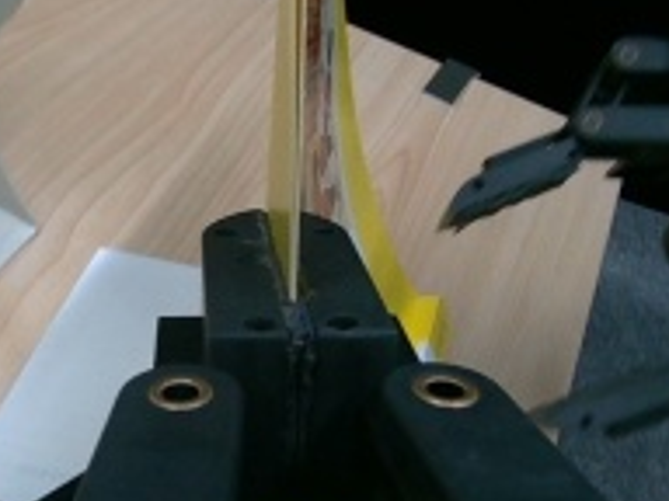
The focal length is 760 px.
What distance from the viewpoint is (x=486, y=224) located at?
0.424 metres

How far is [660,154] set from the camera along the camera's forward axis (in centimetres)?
23.8

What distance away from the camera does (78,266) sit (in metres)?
0.329

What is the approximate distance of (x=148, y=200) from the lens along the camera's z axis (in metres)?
0.368

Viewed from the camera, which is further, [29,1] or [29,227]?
[29,1]

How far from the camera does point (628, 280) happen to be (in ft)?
4.270

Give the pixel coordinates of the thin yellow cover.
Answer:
[325,102]

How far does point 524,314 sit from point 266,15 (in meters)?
0.259

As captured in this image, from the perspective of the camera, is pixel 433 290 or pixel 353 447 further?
pixel 433 290

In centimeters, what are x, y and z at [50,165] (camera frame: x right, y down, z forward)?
(-14.2, -4.3, 36.5)

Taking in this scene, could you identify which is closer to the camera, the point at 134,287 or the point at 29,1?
the point at 134,287

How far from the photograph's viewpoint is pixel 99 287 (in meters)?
0.325

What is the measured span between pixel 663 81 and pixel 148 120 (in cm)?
26.1

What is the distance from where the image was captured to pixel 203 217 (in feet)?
1.217

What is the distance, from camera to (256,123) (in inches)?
16.87

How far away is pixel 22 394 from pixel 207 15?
296mm

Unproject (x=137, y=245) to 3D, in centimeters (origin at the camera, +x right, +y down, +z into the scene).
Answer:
(-9.3, -0.3, 34.6)

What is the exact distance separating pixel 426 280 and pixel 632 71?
0.559 ft
